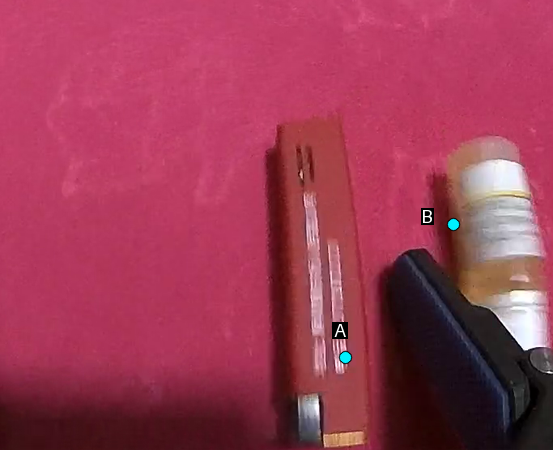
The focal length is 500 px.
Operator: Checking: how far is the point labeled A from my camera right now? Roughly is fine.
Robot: roughly 10 cm
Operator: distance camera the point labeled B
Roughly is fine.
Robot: roughly 12 cm
